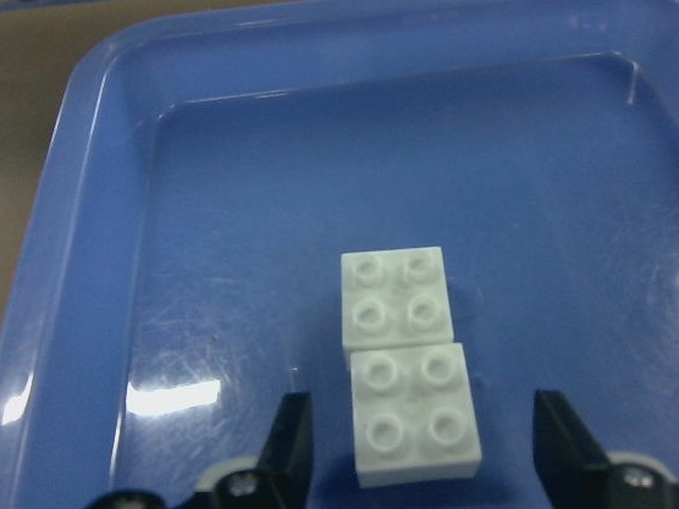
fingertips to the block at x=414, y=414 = 13 mm
